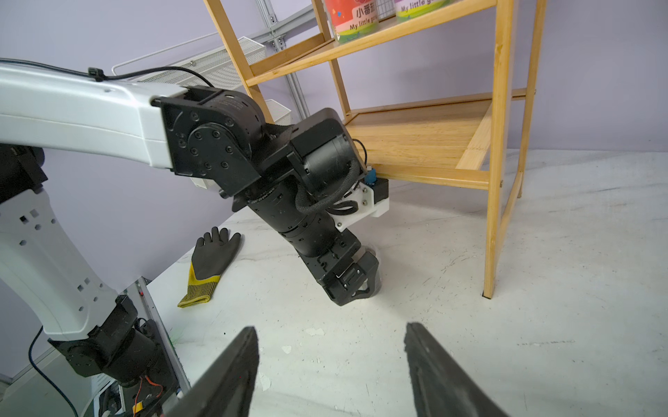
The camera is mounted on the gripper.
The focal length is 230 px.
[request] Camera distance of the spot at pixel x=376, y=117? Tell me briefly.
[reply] 47.5 cm or so.
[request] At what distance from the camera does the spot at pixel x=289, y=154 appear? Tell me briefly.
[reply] Looks like 20.0 cm.
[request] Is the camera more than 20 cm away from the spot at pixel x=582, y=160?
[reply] yes
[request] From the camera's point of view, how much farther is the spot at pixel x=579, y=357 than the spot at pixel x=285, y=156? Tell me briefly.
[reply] Roughly 4.2 cm.
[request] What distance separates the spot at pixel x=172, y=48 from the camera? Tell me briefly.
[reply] Looks like 61.6 cm.
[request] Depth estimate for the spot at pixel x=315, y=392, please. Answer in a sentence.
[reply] It's about 30.2 cm away.
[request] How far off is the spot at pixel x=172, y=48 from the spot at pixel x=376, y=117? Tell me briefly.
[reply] Straight line: 57.4 cm.
